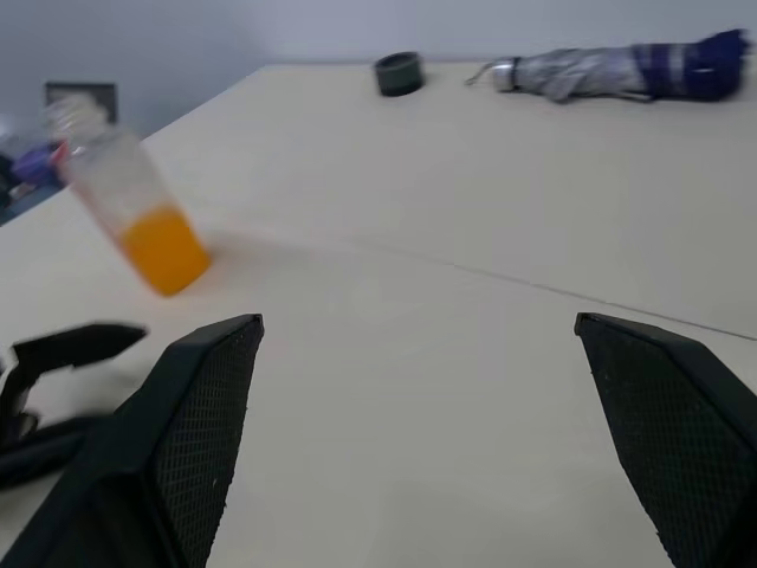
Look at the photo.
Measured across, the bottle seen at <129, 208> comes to 6.2 centimetres.
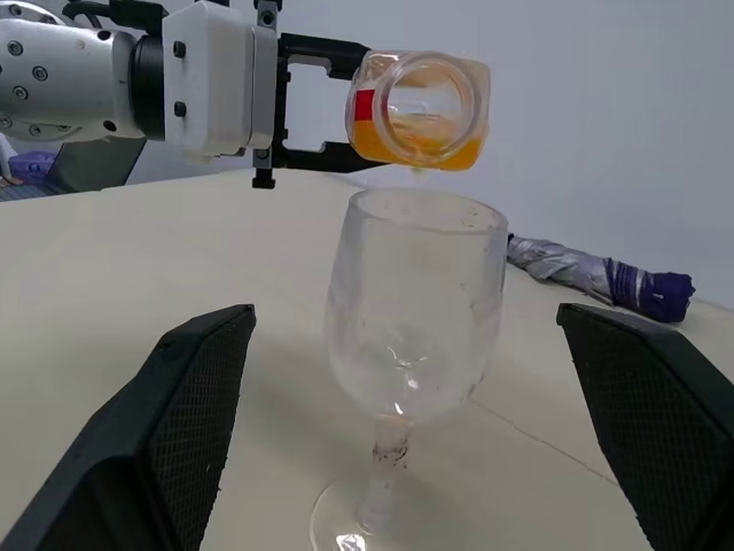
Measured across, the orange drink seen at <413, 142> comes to 5.5 centimetres.
